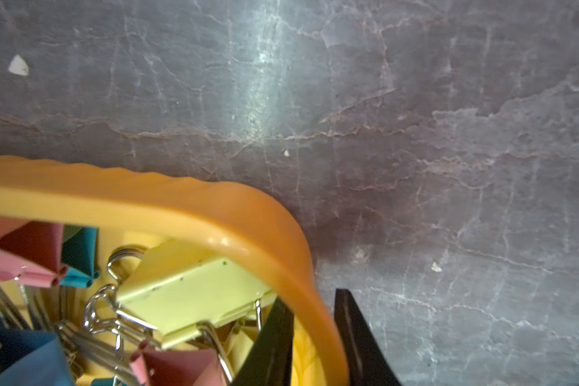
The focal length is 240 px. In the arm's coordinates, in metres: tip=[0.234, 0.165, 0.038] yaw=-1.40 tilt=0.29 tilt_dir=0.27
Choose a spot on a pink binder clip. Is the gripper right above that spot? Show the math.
Pink binder clip: pixel (160, 367)
Spot straight below the gripper: (314, 263)
Gap right in the picture ≈ -0.062 m
Gap up in the picture ≈ -0.026 m
Picture right, in the arm's axes = (cos(yaw), sin(yaw)) = (cos(-1.40), sin(-1.40)) = (0.170, -0.985)
Picture up, in the arm's axes = (-sin(yaw), cos(yaw)) = (0.985, 0.170)
Move = gap right * picture right + gap up * picture up = -0.062 * (0.170, -0.985) + (-0.026) * (0.985, 0.170) = (-0.036, 0.057) m
Goal = tip + move = (0.234, 0.165) + (-0.036, 0.057) = (0.198, 0.222) m
Distance to move = sqrt((-0.036)^2 + 0.057^2) = 0.067 m
Lined up (within 0.02 m)? 0.067 >= 0.02, so no
